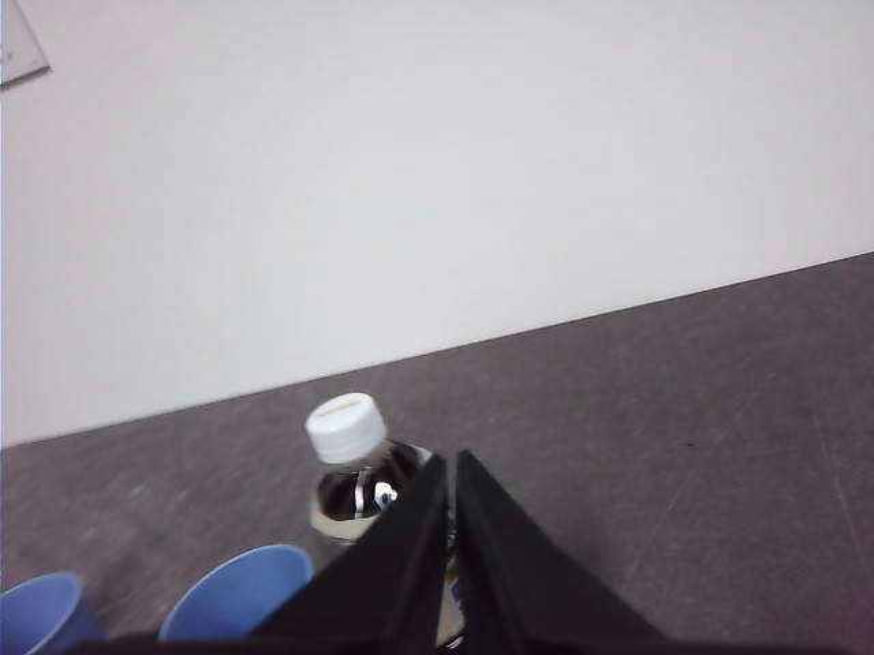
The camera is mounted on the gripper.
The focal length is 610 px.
How far ahead of the fingertips, along the approach axis, is the dark bottle located at (x=358, y=478)?
(a) 4.5 in
(b) 2.8 in
Answer:
a
In which direction and by how much should the end effector translate sideways to align with the dark bottle located at (x=358, y=478)?
(a) right 1.5 in
(b) left 1.5 in
Answer:
b
In the tool frame, what's the up-or-down component of the offset to the dark bottle located at (x=358, y=478) from the tool axis?
(a) up 3.2 in
(b) down 3.2 in
Answer:
b
